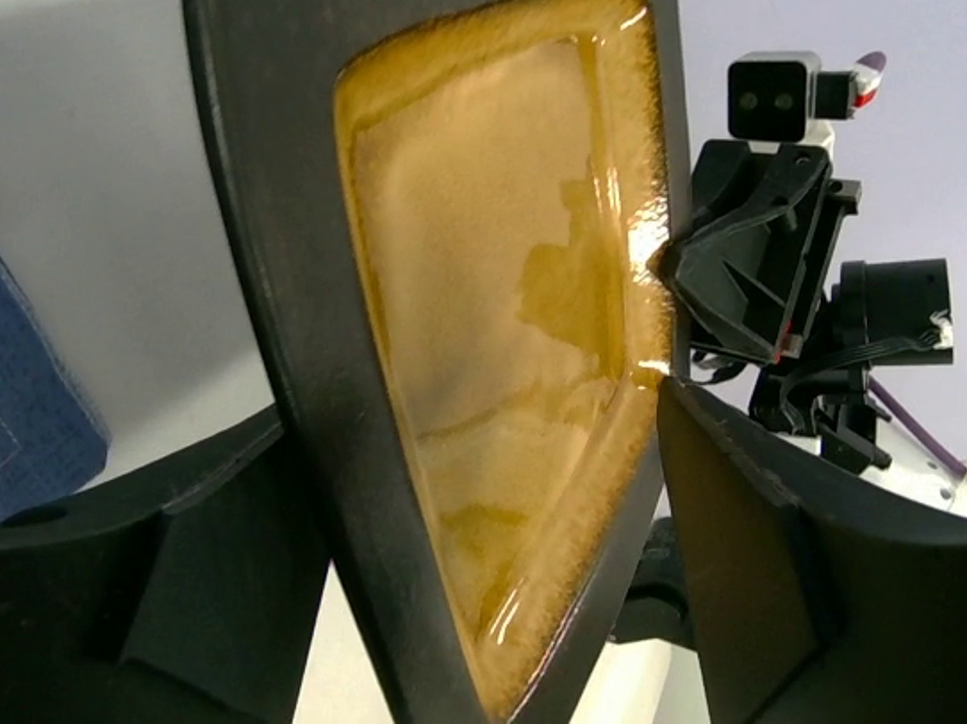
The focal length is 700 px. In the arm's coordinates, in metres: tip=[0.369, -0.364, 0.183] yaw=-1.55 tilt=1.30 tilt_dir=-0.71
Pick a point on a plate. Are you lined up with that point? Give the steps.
Plate: at (489, 314)
Going straight down, the gripper lands at: (57, 345)
Gap right in the picture ≈ 0.004 m
Gap up in the picture ≈ 0.015 m
Picture right, in the arm's axes = (cos(yaw), sin(yaw)) = (cos(-1.55), sin(-1.55)) = (0.021, -1.000)
Picture up, in the arm's axes = (-sin(yaw), cos(yaw)) = (1.000, 0.021)
Move = gap right × picture right + gap up × picture up = 0.004 × (0.021, -1.000) + 0.015 × (1.000, 0.021) = (0.015, -0.004) m
Target = tip + move = (0.369, -0.364) + (0.015, -0.004) = (0.384, -0.368) m
Distance to move = √(0.015² + (-0.004)²) = 0.016 m
Lined up (within 0.02 m)? 0.016 < 0.02, so yes
